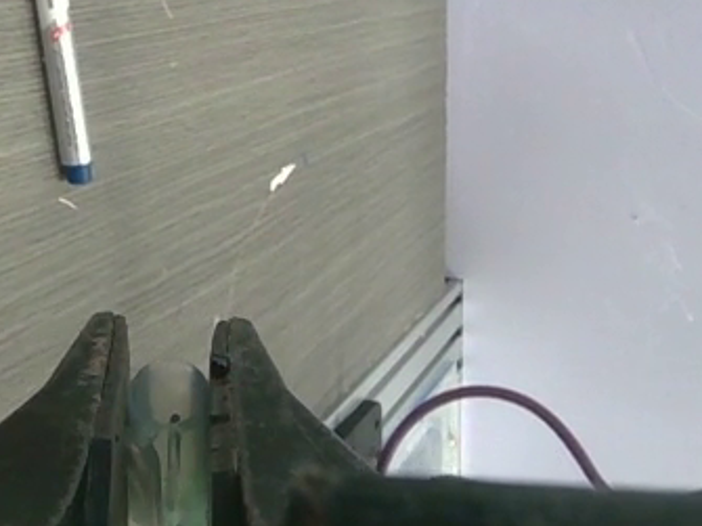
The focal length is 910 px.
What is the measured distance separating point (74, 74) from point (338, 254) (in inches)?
10.55

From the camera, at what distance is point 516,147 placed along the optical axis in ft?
2.371

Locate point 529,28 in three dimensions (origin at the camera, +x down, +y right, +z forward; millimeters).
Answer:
(-172, 126, 690)

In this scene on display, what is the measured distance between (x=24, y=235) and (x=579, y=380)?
57.1cm

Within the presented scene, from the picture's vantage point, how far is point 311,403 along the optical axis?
1.729 ft

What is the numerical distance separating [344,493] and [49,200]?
279 millimetres

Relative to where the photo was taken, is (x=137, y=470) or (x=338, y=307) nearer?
(x=137, y=470)

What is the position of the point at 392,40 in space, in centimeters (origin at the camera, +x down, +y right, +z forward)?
(-14.2, 2.5, 58.8)

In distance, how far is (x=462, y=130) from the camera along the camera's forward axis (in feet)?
2.400

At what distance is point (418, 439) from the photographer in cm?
70.9

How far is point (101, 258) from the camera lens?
32.8 cm

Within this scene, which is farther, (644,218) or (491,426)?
(491,426)

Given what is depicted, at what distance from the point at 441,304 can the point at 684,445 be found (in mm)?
212

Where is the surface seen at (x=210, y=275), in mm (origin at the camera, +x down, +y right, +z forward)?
(6, -64, 403)

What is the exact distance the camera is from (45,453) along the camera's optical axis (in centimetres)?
8.4

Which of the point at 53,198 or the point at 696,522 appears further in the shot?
the point at 53,198

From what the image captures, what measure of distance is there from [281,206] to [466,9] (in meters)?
0.308

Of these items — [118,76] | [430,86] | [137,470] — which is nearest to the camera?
[137,470]

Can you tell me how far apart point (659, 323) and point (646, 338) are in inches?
0.61

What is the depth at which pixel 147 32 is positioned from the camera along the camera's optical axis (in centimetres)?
34.0

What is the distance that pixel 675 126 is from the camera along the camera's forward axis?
0.678m

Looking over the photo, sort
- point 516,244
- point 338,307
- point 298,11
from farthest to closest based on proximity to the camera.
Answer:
point 516,244, point 338,307, point 298,11

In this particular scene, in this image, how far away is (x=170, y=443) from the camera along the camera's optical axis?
5.11 inches
